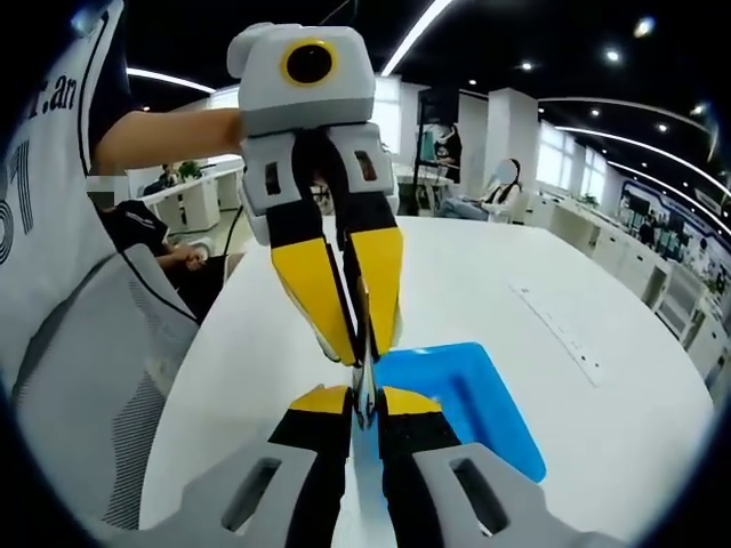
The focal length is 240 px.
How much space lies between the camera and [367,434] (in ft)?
0.65

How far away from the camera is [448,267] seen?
0.50m

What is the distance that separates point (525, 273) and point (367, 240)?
0.56 meters

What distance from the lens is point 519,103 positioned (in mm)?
2654

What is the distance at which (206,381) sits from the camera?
222 mm

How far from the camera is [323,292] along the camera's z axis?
85 mm

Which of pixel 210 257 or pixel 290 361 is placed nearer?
pixel 290 361

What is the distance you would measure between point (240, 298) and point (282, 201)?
1.090ft

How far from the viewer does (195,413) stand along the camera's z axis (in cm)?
18.2

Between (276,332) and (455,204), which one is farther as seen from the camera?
(455,204)

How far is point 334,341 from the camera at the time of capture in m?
0.08

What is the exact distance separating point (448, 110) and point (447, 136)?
0.47 meters

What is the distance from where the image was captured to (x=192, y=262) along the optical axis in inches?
29.75

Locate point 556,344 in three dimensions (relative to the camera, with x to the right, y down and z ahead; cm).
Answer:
(31.0, 10.6, 29.6)

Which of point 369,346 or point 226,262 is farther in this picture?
point 226,262

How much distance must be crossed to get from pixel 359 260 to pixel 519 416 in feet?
0.64

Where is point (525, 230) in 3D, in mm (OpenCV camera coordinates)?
(675, -212, 855)

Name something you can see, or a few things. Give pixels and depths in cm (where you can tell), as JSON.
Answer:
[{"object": "thin metal tweezers", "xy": [363, 394]}, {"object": "container", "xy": [479, 399], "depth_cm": 21.6}]
